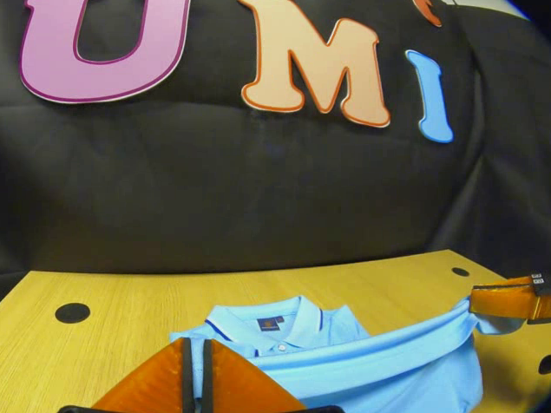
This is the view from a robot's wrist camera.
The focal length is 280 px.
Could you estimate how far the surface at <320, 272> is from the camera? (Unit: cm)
51.4 cm.
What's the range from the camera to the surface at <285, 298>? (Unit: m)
0.414 m.
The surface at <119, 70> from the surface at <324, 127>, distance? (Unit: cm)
34.6 cm.
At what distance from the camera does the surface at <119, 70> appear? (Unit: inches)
12.5 in.
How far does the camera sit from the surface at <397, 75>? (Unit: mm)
516 mm.
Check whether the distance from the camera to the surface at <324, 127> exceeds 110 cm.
No.
